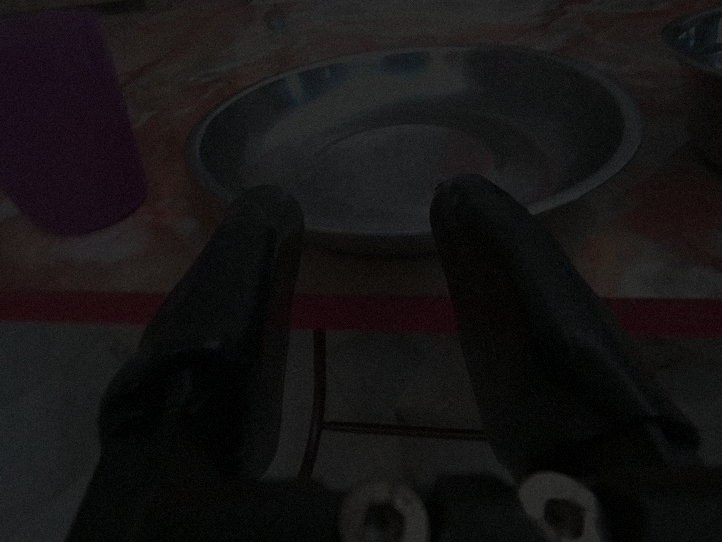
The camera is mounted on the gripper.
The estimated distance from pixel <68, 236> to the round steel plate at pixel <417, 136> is 19 cm.
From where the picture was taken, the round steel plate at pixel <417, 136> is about 25 cm away.
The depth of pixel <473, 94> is 26 cm.
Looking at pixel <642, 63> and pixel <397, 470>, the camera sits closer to pixel <642, 63>.
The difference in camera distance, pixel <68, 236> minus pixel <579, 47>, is -13 cm.
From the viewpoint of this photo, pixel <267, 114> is 25 cm away.
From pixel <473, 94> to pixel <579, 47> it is 16 cm.
